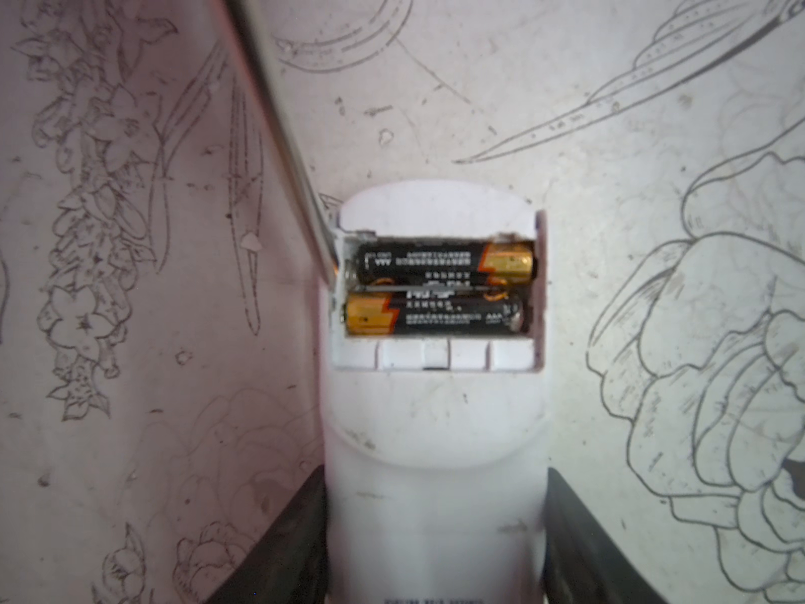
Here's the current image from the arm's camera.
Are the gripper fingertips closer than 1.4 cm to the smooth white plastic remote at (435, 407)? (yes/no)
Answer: no
